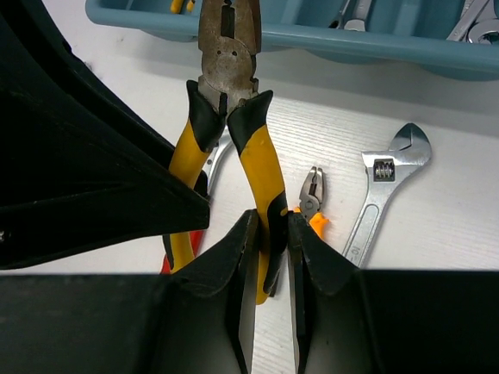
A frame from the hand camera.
On a mirror-reversed display of this view, which side of the yellow pliers at (225, 96) would the silver wrench at (389, 167) show up on, left or right?
A: left B: right
Answer: A
Does the yellow pliers at (225, 96) fail to be nearer the lens than the silver wrench at (389, 167)?
A: no B: yes
Answer: A
If the photo were flipped upside down, which of the silver wrench at (389, 167) or the yellow pliers at (225, 96) would end up nearer the top edge?
A: the silver wrench B: the yellow pliers
Answer: A
To slide the yellow pliers at (225, 96) until it touches the silver wrench at (389, 167), which way, left or right, must the yellow pliers at (225, 96) be pushed as seen in the image?
A: left B: right
Answer: B
